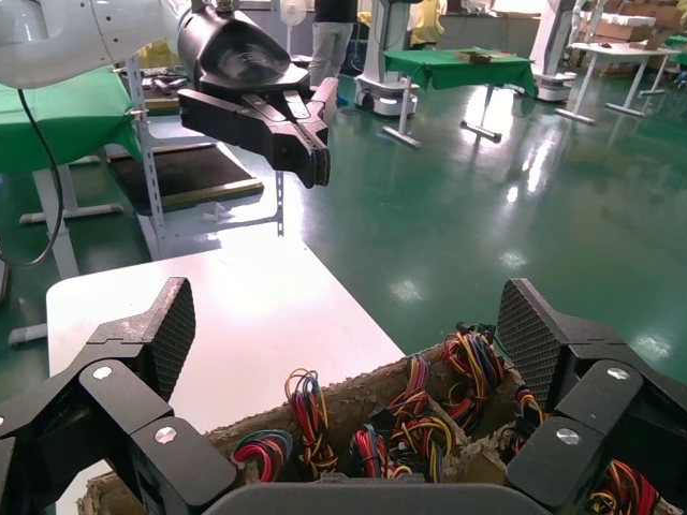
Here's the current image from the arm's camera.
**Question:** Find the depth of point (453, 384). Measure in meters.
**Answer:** Approximately 0.490m.

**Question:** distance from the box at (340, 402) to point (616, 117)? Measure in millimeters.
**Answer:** About 5229mm.

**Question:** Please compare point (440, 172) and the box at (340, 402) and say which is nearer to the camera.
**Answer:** Pretty sure it's the box at (340, 402).

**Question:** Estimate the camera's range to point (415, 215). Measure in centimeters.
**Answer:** Close to 270.5cm.

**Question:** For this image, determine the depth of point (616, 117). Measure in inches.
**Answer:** 184.5in or so.

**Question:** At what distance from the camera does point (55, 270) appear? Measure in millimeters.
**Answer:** Estimated at 1877mm.

